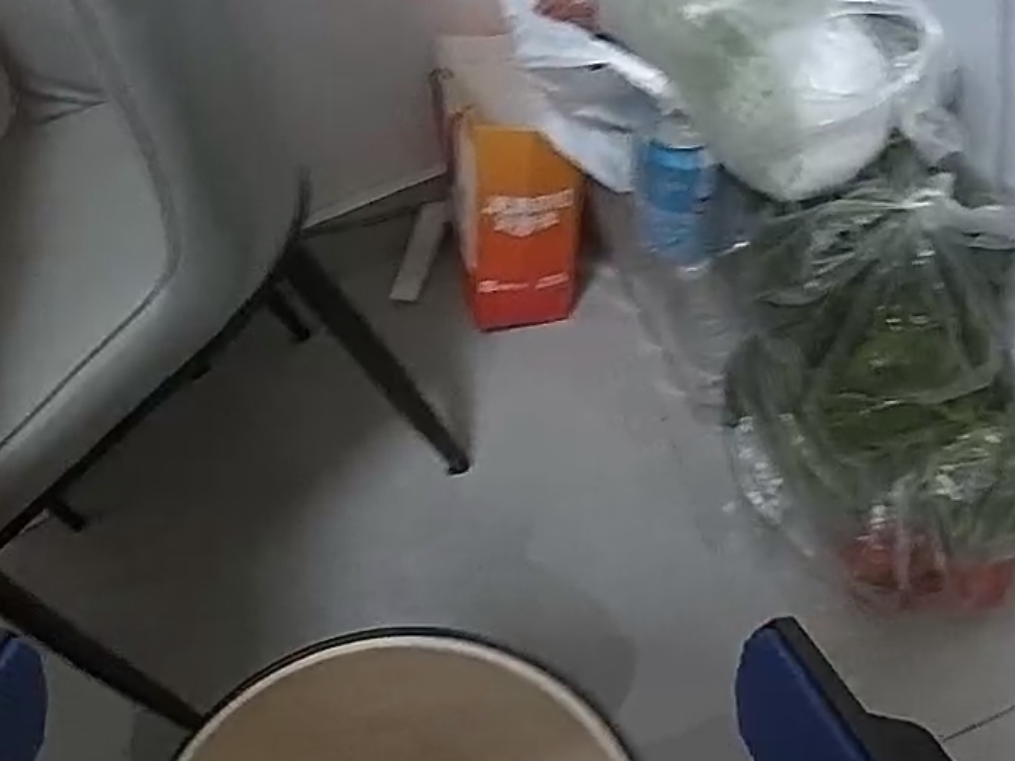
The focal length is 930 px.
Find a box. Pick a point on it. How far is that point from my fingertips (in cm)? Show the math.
Where the fingertips would meet: at (395, 627), depth ≈ 12.9 cm
Box: at (518, 189), depth ≈ 89.3 cm
Ahead = object depth - fingertip depth = 89.3 - 12.9 = 76.4 cm
Right of the fingertips ≈ 12.6 cm
Down from the fingertips ≈ -21.3 cm
Total distance = sqrt(ahead^2 + right^2 + down^2) = sqrt(76.4^2 + 12.6^2 + (-21.3)^2) = 80.3 cm
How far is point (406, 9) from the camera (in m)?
0.954
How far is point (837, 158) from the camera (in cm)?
55.9
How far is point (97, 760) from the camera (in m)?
0.909
